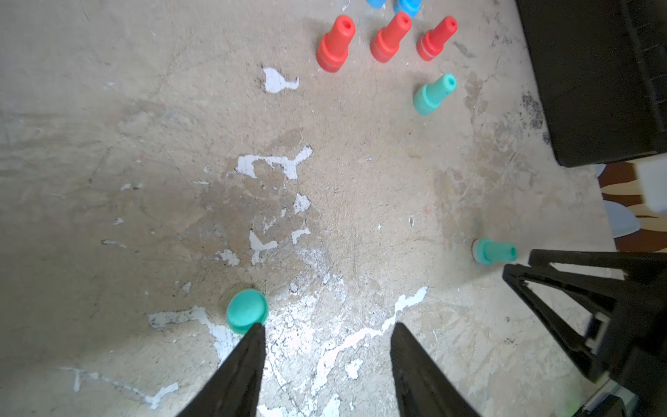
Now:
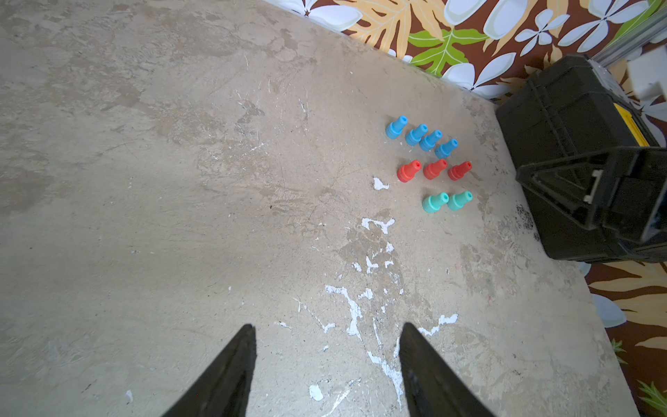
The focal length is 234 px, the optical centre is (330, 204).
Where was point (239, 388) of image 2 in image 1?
on the gripper
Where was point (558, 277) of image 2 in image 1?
[569, 191]
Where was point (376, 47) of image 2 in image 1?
out of view
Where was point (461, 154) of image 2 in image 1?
[440, 11]
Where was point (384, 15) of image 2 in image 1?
out of view
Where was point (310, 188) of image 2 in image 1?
[87, 108]
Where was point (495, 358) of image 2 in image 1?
[482, 332]
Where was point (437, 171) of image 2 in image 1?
[394, 43]
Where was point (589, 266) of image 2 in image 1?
[604, 166]
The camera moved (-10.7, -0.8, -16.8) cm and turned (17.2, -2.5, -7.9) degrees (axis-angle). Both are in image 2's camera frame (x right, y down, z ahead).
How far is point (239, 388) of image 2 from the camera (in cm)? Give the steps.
Match in image 1: it moves with the camera, so can't triangulate
Depth by eye ≈ 8.0 cm
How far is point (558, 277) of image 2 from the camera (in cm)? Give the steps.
Match in image 1: (569, 191)
Lens distortion: small
Corrected for the turn = (569, 191) rotated by (-17.2, 2.5, 7.9) degrees = (599, 301)
Parallax in x = 599 − 558 = 41 px
Pixels from centre = 599 − 330 = 269 px
Depth = (focal length × move right − pixels from centre × move ahead) / parallax = (234 × (-10.7) − 269 × (-16.8)) / 41 = (-2503.8 − (-4519.2)) / 41 = 2015.4 / 41 = 49.2 cm
